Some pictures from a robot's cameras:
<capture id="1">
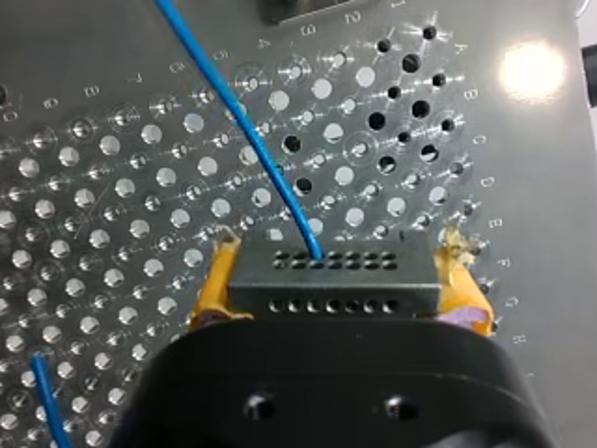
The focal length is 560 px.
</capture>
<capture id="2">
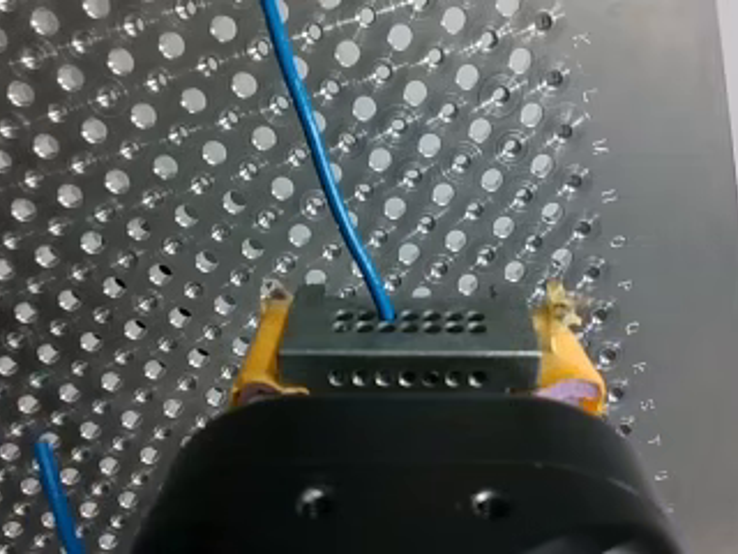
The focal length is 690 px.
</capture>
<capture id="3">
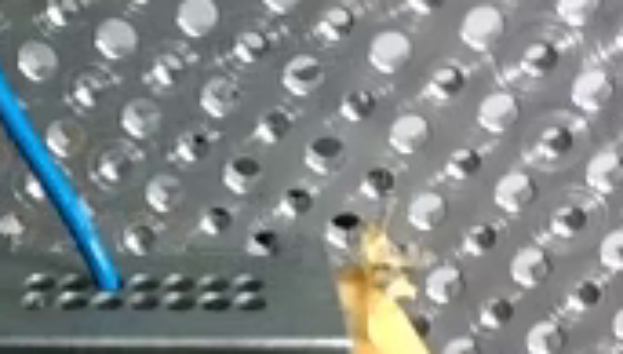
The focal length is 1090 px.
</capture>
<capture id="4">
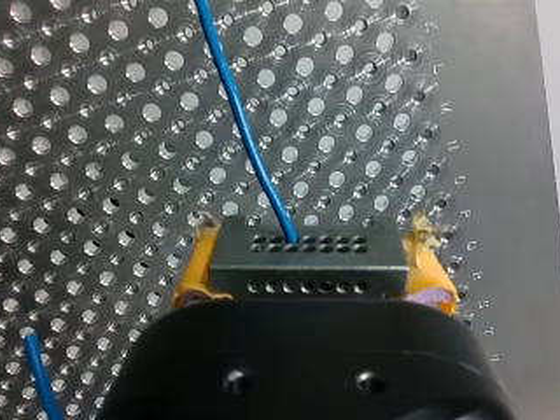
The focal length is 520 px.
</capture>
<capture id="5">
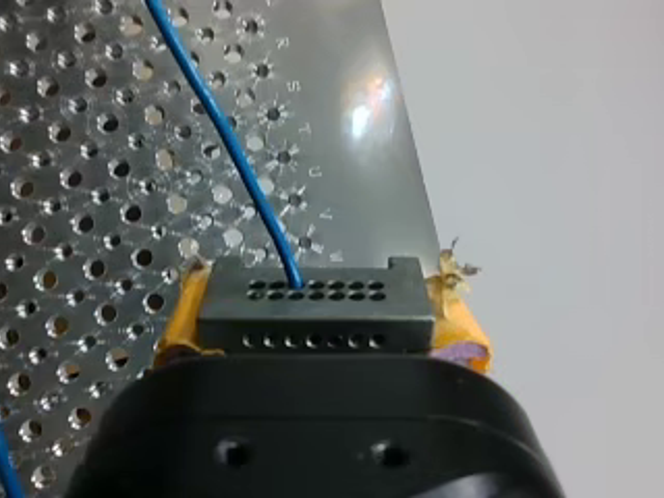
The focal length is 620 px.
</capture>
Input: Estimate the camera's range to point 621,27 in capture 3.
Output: The camera is 10.0in from point 621,27 in capture 3.
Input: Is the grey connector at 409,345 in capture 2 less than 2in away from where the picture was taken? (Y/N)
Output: N.
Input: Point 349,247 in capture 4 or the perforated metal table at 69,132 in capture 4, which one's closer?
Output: Point 349,247 in capture 4 is closer to the camera.
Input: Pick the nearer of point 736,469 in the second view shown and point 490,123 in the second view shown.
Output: The closer one is point 490,123 in the second view shown.
